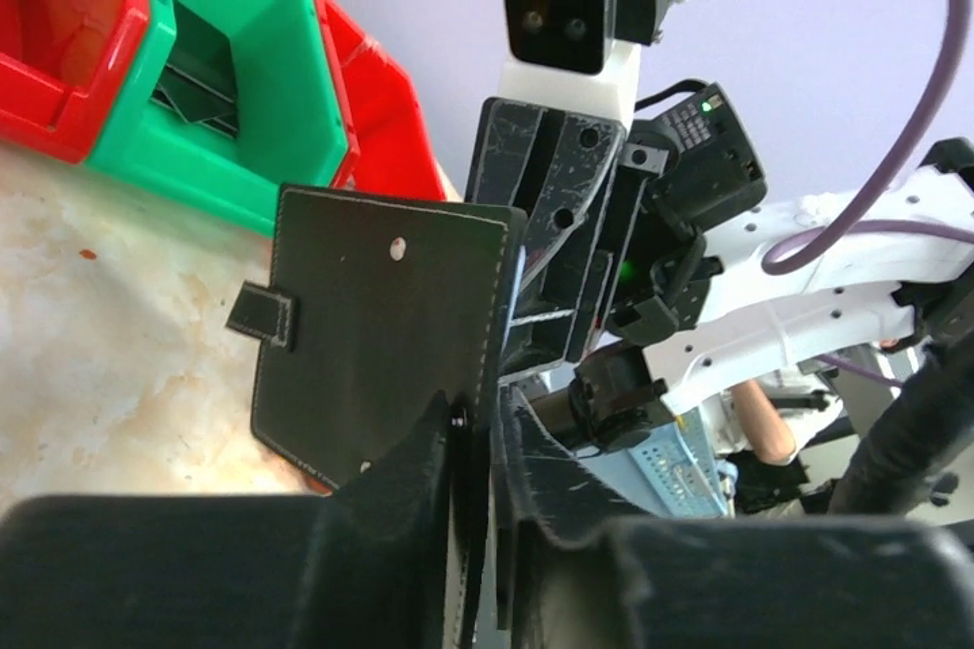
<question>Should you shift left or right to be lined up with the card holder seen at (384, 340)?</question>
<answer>Left</answer>
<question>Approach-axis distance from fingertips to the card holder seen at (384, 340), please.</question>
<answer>About 13 mm</answer>
